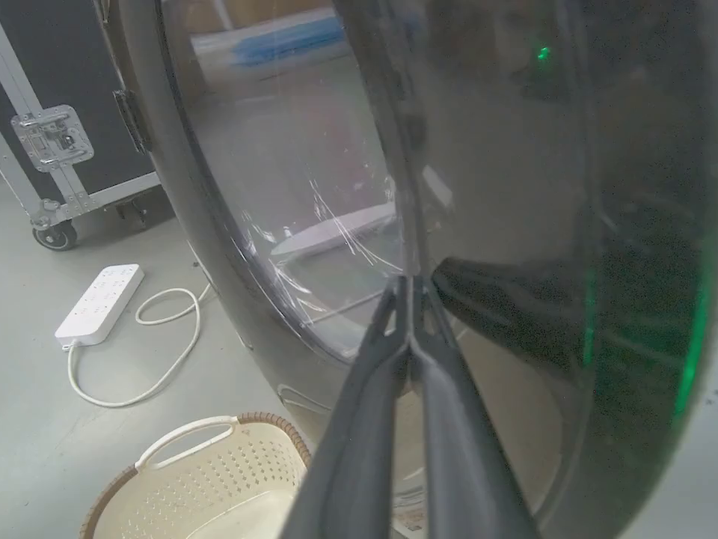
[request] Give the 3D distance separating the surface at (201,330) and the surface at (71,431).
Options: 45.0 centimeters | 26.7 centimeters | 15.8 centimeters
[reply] 26.7 centimeters
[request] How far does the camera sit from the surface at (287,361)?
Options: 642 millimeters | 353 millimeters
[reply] 353 millimeters
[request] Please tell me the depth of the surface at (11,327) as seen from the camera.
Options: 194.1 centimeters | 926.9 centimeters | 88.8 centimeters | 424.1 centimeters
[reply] 88.8 centimeters
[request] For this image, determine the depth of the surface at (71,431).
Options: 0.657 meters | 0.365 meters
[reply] 0.657 meters
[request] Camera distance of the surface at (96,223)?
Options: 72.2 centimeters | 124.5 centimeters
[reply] 124.5 centimeters
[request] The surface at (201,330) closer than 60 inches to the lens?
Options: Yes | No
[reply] Yes
